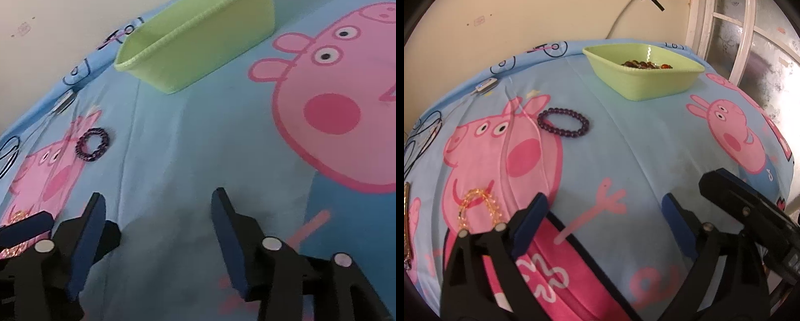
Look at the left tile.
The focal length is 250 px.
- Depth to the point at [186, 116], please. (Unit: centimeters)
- Approx. 20.0 cm
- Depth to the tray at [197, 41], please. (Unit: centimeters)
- Approx. 19.1 cm
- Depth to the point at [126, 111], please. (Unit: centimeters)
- Approx. 27.1 cm
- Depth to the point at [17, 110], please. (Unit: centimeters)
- Approx. 56.4 cm
